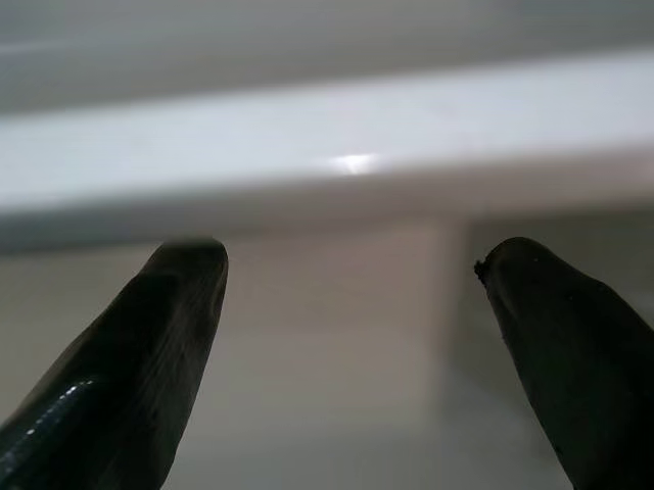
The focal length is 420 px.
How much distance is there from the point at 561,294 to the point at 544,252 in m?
0.013

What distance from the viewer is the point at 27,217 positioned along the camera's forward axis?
8.6 cm

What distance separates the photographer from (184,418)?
0.074 metres

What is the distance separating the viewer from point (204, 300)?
0.085m

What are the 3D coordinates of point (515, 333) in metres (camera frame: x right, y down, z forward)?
(0.039, 0.019, 0.085)

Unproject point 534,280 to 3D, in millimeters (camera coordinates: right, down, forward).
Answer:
(41, 8, 82)

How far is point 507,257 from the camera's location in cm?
9.0

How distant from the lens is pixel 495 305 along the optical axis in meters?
0.092

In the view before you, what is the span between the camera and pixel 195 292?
81 mm

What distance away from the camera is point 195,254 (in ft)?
0.283

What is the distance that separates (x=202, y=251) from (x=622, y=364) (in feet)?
0.252

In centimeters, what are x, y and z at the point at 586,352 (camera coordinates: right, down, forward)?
(4.1, 1.8, 6.5)

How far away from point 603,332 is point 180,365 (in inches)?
2.75

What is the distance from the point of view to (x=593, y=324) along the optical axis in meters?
0.068

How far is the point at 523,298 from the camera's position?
0.083 meters
